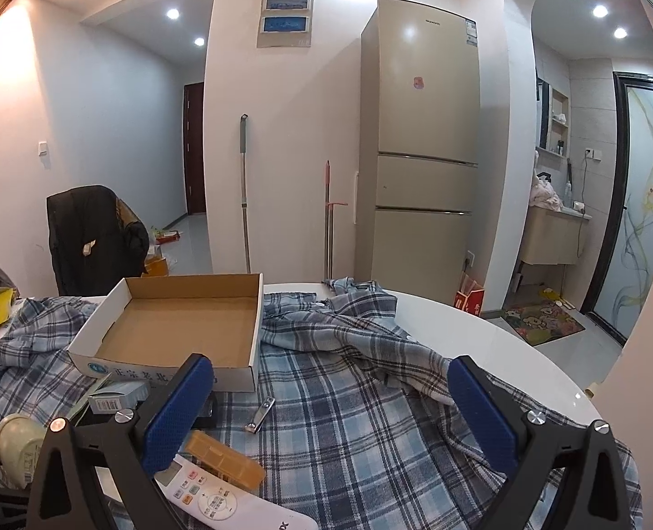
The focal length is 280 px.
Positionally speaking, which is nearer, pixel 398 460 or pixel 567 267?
pixel 398 460

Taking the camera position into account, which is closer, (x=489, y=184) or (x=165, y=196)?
(x=489, y=184)

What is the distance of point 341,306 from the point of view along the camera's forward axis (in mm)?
390

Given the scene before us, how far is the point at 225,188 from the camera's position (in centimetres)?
160.1

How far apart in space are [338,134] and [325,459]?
64.92 inches

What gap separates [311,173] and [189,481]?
1637mm

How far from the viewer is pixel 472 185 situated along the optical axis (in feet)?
4.007

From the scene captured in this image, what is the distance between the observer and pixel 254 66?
132.7 centimetres

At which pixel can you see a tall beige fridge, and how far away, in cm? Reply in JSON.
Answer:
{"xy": [420, 154], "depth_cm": 115.1}

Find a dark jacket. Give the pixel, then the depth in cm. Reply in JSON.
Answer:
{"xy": [93, 236], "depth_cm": 109.7}

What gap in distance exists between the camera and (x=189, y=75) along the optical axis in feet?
10.742

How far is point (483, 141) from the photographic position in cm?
141.0

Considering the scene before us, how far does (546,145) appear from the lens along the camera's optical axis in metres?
1.689

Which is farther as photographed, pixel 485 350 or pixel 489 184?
pixel 489 184

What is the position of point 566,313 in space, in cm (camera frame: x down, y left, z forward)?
(38.2, -202.3, 167.1)

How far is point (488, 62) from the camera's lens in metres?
1.165

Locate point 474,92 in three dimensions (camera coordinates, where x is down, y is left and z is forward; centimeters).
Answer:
(-84.7, -71.4, 102.3)

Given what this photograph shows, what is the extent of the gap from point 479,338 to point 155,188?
12.392 feet

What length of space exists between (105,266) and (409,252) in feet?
5.282

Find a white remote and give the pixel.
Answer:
[238, 515]
